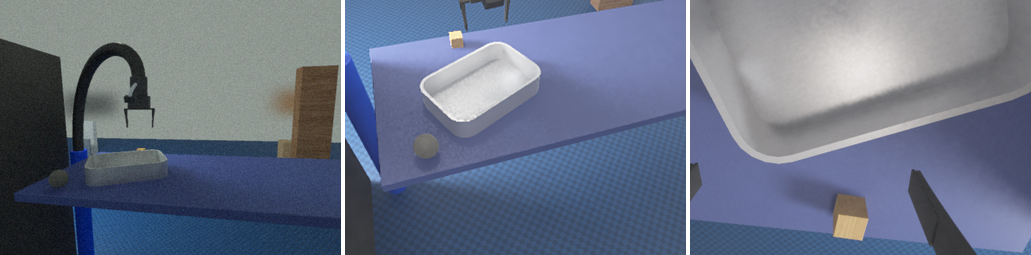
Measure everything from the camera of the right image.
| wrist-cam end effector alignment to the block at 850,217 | right by 4cm; down by 17cm |
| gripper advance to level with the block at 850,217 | 14cm |
